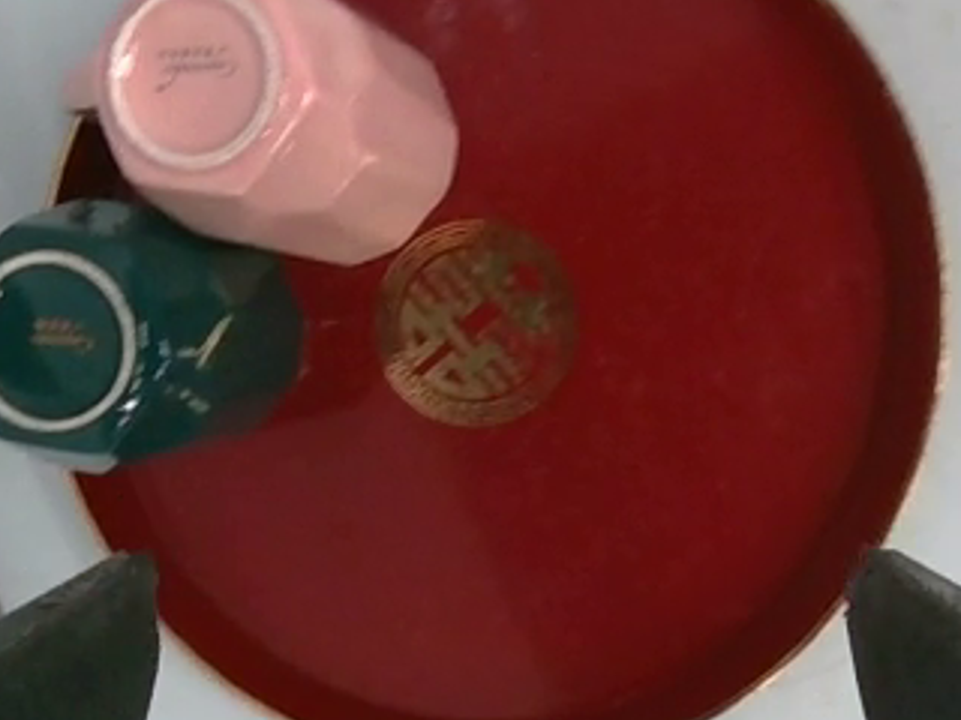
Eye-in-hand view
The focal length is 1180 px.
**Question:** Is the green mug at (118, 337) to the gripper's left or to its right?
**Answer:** Left, as far as I can tell.

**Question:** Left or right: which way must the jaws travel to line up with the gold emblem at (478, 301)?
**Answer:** The answer is left.

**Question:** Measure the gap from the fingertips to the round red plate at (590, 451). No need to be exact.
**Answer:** Around 10 inches, I'd say.

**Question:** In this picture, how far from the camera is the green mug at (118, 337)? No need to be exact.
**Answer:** It's 12 inches away.

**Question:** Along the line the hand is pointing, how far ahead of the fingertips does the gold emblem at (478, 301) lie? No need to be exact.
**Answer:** It's 8 inches.

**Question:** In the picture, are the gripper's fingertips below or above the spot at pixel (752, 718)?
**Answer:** In the picture, the gripper's fingertips are above the spot at pixel (752, 718).

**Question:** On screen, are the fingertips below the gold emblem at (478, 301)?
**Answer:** Yes.

